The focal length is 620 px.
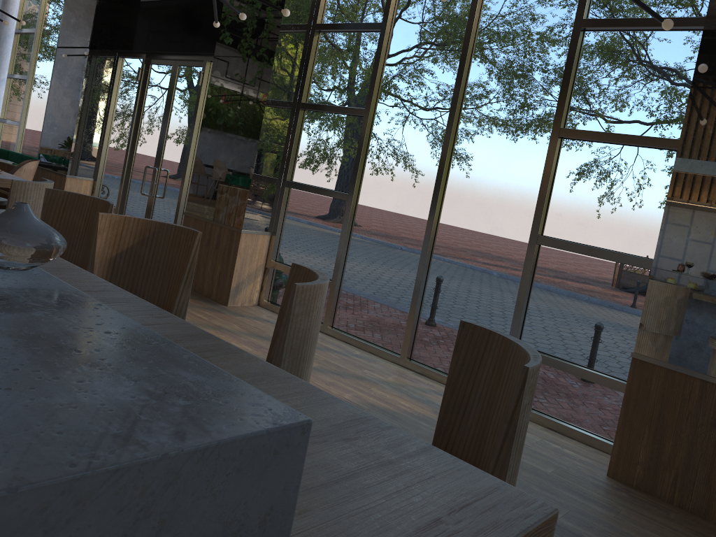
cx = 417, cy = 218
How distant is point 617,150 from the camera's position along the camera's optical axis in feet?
14.4

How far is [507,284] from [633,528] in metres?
2.01

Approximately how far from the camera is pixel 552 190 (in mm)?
4666

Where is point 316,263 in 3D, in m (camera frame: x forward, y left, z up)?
(6.11, 0.99, -0.44)

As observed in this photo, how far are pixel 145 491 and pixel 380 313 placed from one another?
5.07 meters

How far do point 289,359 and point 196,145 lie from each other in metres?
6.16

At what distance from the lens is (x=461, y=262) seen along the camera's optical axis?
5.10 m

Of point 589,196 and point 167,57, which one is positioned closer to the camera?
point 589,196

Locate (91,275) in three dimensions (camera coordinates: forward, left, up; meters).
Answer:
(1.80, 0.94, -0.17)

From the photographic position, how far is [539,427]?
4433mm

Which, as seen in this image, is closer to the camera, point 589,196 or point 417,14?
point 589,196

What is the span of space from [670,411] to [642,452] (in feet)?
1.01

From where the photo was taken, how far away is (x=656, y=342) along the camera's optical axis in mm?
3701

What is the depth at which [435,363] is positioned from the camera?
516 centimetres

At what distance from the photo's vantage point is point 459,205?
5.15 m

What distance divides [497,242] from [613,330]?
3.66ft

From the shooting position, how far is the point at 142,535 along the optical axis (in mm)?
541

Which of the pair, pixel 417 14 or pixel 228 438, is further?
pixel 417 14

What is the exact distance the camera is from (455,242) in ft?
16.9

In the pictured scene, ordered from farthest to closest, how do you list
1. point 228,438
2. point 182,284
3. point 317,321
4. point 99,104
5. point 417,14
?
1. point 99,104
2. point 417,14
3. point 182,284
4. point 317,321
5. point 228,438

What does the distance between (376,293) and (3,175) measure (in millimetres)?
2970

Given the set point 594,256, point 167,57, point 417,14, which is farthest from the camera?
point 167,57

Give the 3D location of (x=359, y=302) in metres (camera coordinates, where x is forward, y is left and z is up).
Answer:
(5.73, 0.54, -0.77)
